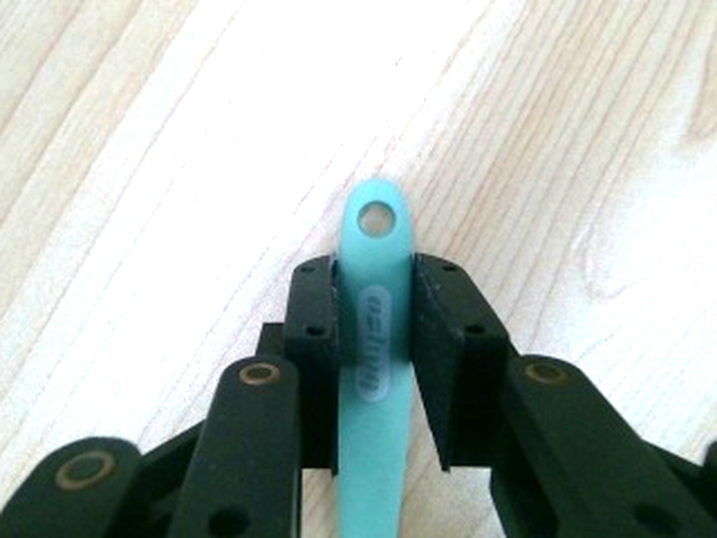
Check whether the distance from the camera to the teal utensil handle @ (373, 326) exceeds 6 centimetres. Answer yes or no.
yes

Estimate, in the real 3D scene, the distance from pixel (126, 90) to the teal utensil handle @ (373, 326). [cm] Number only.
7.5

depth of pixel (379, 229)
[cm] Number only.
9.8

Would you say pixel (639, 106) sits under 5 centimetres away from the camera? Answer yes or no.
no

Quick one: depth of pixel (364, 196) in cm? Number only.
10.5

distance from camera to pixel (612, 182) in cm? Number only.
11.3

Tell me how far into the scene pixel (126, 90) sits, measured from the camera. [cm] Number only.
10.4

